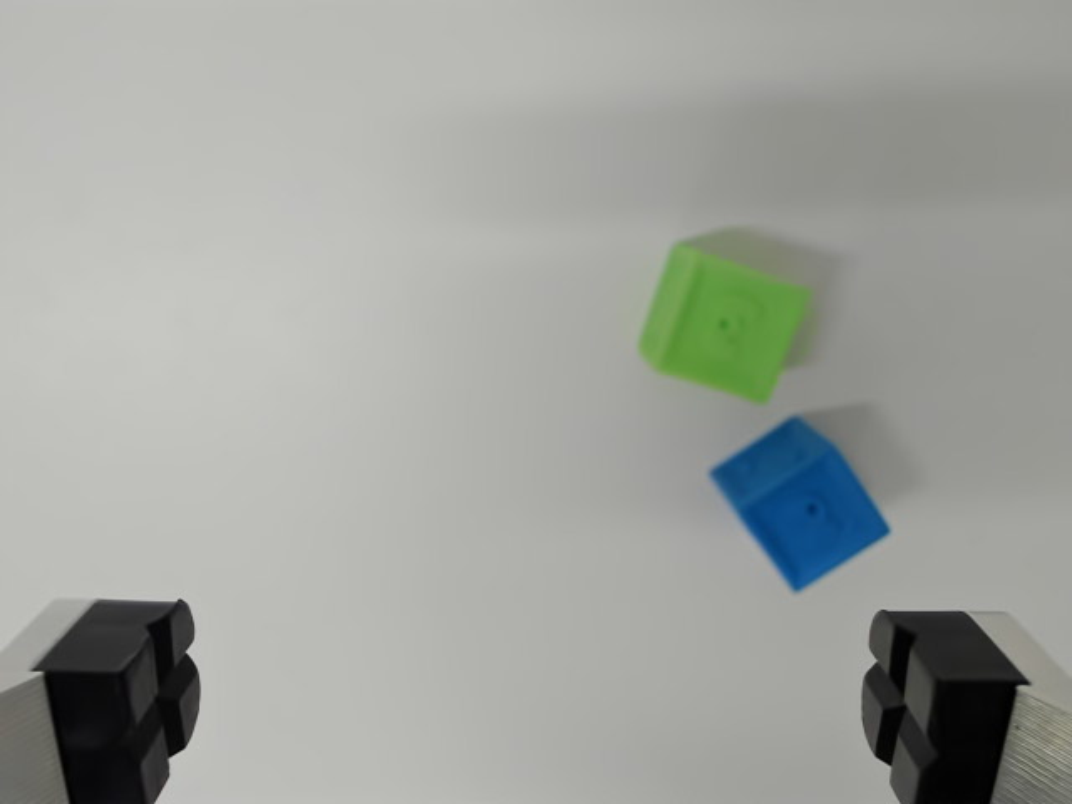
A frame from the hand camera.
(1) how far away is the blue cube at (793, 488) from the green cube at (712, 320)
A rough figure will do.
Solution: Approximately 3 inches.
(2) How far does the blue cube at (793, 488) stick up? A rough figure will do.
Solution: I'd say 2 inches.
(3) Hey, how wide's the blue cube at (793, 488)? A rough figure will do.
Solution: 2 inches wide.
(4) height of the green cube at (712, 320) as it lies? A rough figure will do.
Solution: I'd say 2 inches.
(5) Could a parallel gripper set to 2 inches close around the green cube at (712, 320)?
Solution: No.
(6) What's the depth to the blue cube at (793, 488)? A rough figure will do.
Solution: About 16 inches.
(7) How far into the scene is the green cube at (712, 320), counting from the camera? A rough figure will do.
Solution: It's 15 inches away.
